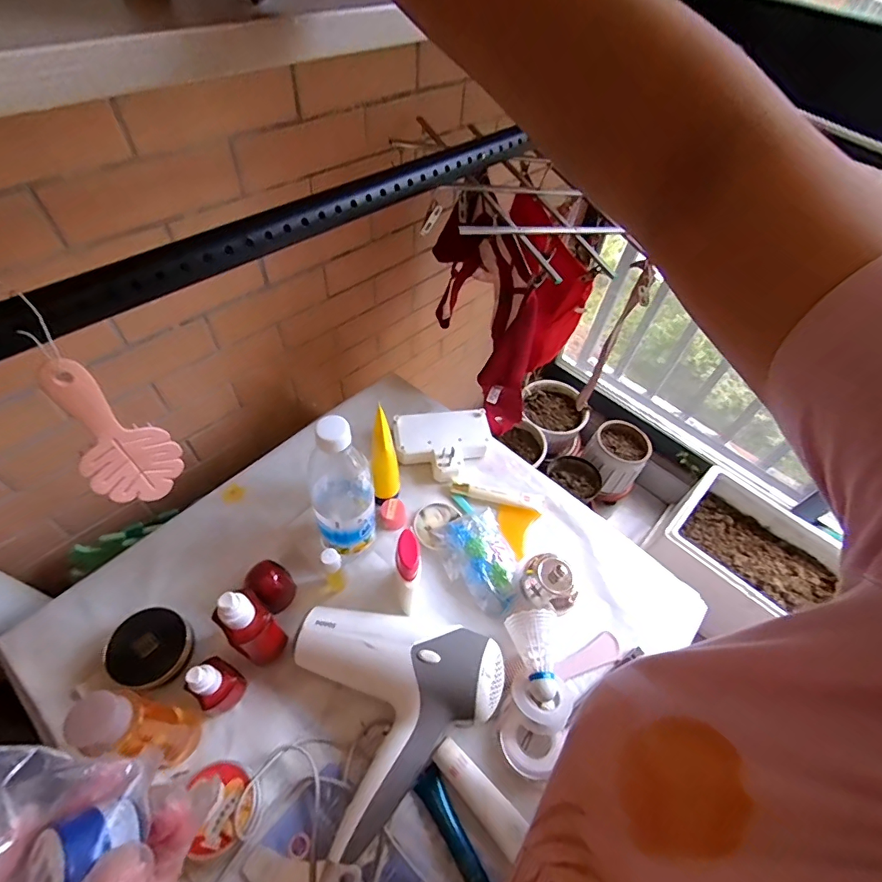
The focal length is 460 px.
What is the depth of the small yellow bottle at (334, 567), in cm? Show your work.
Edges: (329, 547), (336, 592)
Actual span ≈ 5.0 cm
Span in the image = sqrt((336 - 329)^2 + (592 - 547)^2) = 46 px
Distance = focal length * actual span / span in the image = 460 * 5.0 / 46 = 50.0 cm
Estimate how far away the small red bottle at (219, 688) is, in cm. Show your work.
Edges: (194, 666), (230, 709)
Actual span ≈ 5.3 cm
Span in the image = sqrt((230 - 194)^2 + (709 - 666)^2) = 56 px
Distance = focal length * actual span / span in the image = 460 * 5.3 / 56 = 43.5 cm
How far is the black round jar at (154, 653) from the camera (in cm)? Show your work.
Edges: (104, 649), (193, 649)
Actual span ≈ 9.1 cm
Span in the image = 193 - 104 = 89 px
Distance = focal length * actual span / span in the image = 460 * 9.1 / 89 = 47.0 cm
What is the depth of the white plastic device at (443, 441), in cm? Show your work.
Edges: (394, 439), (493, 439)
Actual span ≈ 14.0 cm
Span in the image = 493 - 394 = 99 px
Distance = focal length * actual span / span in the image = 460 * 14.0 / 99 = 65.1 cm
